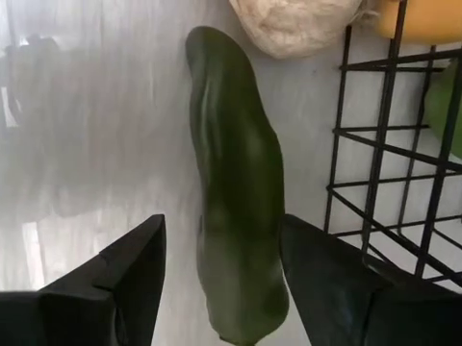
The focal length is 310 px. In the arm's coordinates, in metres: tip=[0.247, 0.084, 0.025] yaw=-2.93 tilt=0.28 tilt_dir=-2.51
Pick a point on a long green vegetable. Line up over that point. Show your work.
Long green vegetable: pixel (238, 235)
Where the gripper would land: (221, 229)
Error right in the picture ≈ 0.006 m
Error up in the picture ≈ -0.002 m
Picture right, in the arm's axes = (cos(yaw), sin(yaw)) = (cos(-2.93), sin(-2.93)) = (-0.978, -0.210)
Picture up, in the arm's axes = (-sin(yaw), cos(yaw)) = (0.210, -0.978)
Move = error right × picture right + error up × picture up = 0.006 × (-0.978, -0.210) + (-0.002) × (0.210, -0.978) = (-0.006, 0.001) m
New position = tip + move = (0.247, 0.084) + (-0.006, 0.001) = (0.241, 0.085) m
Distance to move = √((-0.006)² + 0.001²) = 0.006 m
Lined up already (within 0.02 m)? 0.006 < 0.02, so yes
